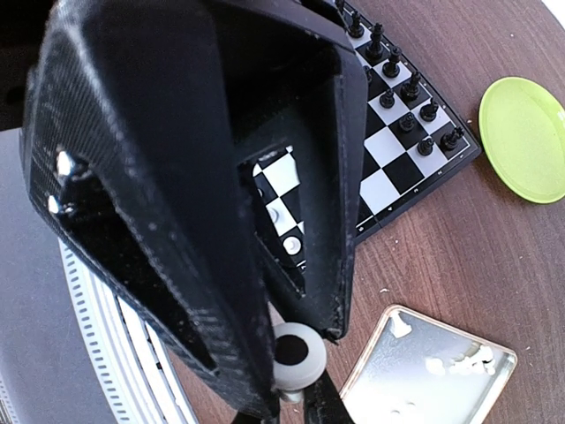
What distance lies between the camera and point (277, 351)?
0.073m

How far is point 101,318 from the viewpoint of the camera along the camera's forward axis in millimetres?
313

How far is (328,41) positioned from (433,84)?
0.277 metres

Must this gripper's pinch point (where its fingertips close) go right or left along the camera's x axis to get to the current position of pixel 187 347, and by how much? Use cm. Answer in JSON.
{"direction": "left", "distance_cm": 2.3}

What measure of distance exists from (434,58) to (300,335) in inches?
13.78

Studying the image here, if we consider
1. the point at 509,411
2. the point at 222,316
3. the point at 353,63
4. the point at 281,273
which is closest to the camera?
the point at 222,316

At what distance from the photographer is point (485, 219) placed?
0.869ft

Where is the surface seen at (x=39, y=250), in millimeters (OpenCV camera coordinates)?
(-376, 61, 345)

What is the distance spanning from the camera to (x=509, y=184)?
24.9cm

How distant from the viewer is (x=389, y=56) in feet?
0.942

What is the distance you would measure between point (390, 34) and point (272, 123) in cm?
32.6

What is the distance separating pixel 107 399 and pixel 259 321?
418 millimetres

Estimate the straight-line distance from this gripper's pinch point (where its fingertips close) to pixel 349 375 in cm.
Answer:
21.3

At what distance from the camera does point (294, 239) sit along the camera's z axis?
0.274 m

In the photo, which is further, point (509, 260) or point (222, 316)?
point (509, 260)

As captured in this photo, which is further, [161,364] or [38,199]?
[161,364]

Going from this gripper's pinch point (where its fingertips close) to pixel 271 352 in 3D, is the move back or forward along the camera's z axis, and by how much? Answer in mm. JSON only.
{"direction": "back", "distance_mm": 38}

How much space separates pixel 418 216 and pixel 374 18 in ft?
0.821

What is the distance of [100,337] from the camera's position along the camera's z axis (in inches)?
12.18

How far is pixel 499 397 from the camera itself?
0.761 ft

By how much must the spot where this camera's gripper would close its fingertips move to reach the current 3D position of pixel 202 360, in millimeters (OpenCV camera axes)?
(-20, -22, -34)

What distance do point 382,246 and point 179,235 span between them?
269 millimetres

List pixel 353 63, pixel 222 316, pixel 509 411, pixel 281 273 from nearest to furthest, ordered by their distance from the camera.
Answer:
pixel 222 316, pixel 353 63, pixel 281 273, pixel 509 411

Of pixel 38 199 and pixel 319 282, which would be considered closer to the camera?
pixel 38 199

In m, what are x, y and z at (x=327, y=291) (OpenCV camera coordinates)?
(0.011, 0.022, 0.081)

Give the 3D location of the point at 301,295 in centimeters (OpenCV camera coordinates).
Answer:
(0.4, 2.6, 8.8)

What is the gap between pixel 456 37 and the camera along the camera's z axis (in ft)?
0.966
